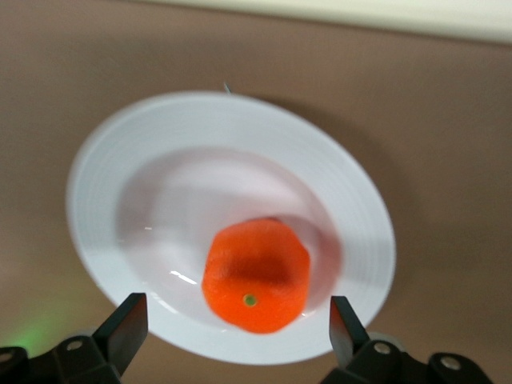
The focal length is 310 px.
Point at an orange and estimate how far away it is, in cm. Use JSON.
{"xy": [254, 286], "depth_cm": 17.9}
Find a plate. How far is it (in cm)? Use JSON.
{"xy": [184, 166], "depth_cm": 19.4}
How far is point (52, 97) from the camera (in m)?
0.206
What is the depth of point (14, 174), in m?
0.245
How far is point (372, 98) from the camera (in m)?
0.167
